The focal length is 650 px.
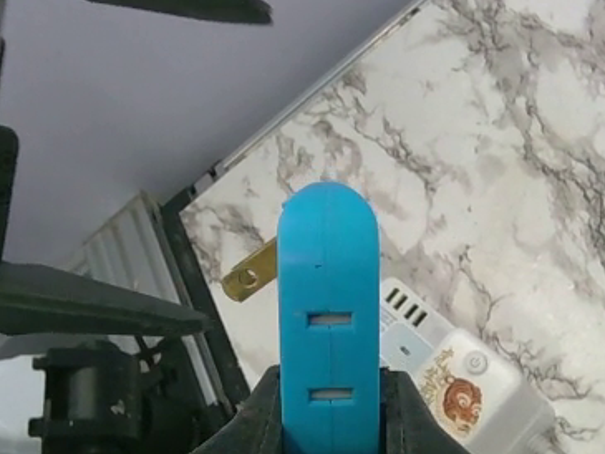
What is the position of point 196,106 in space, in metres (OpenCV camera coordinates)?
(-0.106, -0.121, 0.699)

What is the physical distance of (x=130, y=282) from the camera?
0.70 meters

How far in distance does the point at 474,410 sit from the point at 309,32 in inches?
18.05

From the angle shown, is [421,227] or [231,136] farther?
[231,136]

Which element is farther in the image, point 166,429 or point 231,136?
point 231,136

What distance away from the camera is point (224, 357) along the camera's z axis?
1.936 ft

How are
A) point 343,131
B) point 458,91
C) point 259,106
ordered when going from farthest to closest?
point 259,106 → point 343,131 → point 458,91

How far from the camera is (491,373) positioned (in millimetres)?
351

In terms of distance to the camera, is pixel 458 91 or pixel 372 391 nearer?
pixel 372 391

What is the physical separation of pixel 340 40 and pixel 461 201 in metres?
0.27

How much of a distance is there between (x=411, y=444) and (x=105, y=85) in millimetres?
613

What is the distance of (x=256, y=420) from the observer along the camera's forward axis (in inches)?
4.24

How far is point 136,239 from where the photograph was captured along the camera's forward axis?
726 mm

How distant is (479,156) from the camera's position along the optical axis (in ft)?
1.74

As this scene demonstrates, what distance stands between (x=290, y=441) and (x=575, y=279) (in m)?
0.39

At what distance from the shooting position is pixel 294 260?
103mm

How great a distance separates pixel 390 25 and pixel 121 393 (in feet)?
1.40

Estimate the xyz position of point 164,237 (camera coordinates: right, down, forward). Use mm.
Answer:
(-145, 13, 717)

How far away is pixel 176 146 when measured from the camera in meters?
0.72

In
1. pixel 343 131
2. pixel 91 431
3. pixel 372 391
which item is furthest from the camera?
pixel 343 131

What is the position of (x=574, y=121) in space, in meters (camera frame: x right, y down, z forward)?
(0.211, -0.082, 0.496)

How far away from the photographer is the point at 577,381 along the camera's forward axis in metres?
0.41

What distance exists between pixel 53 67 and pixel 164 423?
332mm
